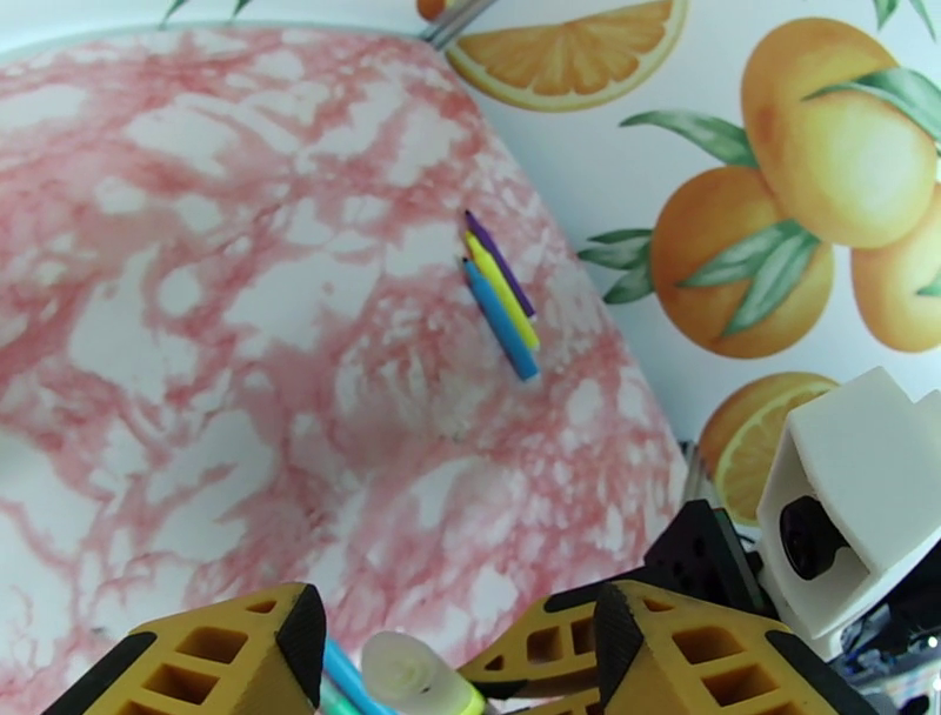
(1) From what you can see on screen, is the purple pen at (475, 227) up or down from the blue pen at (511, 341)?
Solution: Up
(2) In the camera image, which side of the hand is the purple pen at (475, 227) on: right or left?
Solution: Right
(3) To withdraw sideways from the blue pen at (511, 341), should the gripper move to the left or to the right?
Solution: Left
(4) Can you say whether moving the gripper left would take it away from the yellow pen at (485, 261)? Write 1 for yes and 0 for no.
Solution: 1
